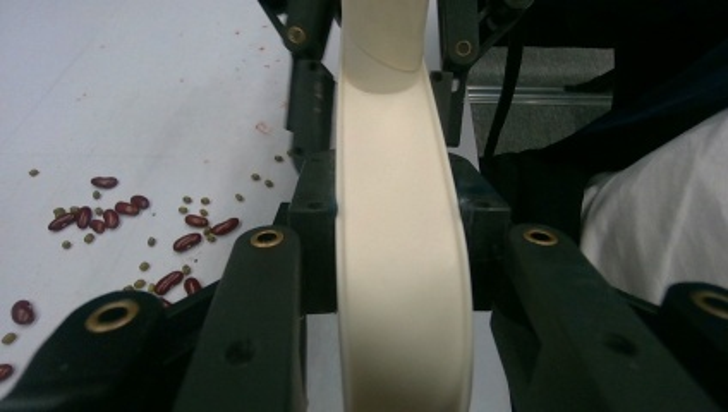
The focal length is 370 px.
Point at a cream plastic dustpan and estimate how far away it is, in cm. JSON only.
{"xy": [406, 304], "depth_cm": 6.9}
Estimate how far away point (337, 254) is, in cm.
7.4
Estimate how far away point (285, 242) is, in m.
0.073
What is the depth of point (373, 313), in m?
0.069
